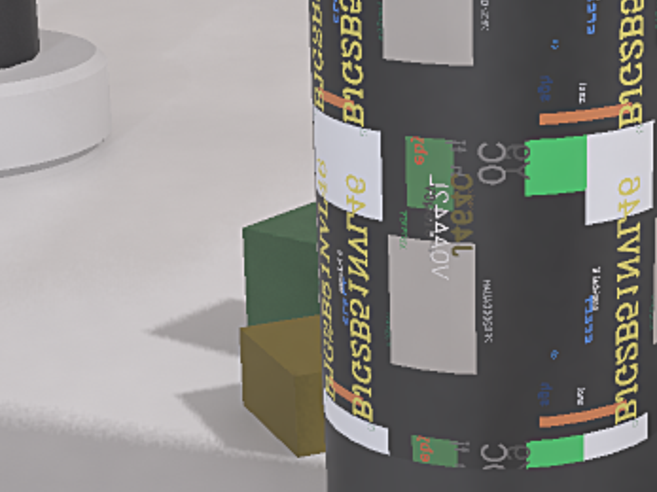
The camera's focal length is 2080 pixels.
nearer of point 514,373 and point 4,233 = point 514,373
depth gap point 286,303 vs point 415,210 = 7.2 in
point 294,394 or point 521,78 farther away = point 294,394
point 254,320 z-depth = 23.4 in
point 286,303–point 4,233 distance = 6.5 in
straight-line distance point 294,394 to point 415,210 = 5.0 in
